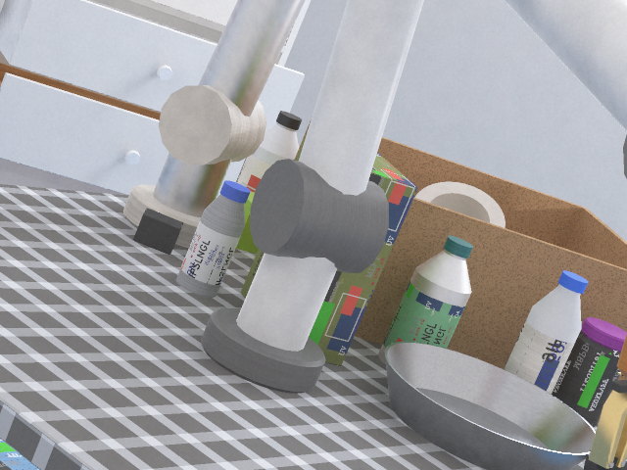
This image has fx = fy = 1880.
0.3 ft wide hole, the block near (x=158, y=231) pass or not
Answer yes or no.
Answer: Yes.
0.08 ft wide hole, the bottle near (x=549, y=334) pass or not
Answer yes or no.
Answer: No.
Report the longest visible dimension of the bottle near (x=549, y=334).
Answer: 0.4 ft.
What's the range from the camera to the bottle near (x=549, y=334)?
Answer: 6.7 ft.
